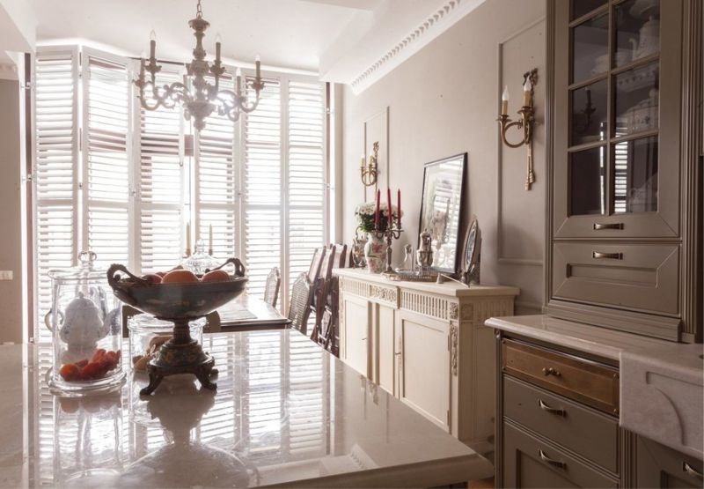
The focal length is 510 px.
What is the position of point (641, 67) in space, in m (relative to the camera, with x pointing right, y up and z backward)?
(0.90, 0.55, -1.58)

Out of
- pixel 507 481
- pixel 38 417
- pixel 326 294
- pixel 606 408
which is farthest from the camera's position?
pixel 326 294

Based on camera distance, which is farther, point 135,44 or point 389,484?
point 135,44

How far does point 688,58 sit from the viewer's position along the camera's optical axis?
1.40m

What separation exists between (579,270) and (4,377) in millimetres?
1795

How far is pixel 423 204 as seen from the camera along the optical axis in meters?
3.52

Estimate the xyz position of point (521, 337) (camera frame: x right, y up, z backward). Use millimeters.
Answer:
(613, -337, -1833)

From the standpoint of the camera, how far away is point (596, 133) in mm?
1759

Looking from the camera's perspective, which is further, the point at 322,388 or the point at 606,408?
the point at 606,408

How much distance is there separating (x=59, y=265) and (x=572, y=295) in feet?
14.2

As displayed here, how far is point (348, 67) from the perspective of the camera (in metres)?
4.47

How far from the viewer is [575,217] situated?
1.81 metres

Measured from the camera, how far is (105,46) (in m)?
4.69

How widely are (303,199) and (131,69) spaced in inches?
80.7

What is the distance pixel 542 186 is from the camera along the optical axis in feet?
8.05

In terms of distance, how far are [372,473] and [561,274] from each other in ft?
4.47

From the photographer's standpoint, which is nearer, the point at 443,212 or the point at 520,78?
the point at 520,78

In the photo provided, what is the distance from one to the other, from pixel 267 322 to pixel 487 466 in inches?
84.7

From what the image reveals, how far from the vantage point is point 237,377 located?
4.23 ft

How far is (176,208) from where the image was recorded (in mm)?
4922

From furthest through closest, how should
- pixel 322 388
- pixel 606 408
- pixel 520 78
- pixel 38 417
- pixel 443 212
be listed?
pixel 443 212
pixel 520 78
pixel 606 408
pixel 322 388
pixel 38 417

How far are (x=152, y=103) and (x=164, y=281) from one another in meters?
4.32

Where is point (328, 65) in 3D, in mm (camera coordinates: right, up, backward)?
(-212, 1627, -4617)
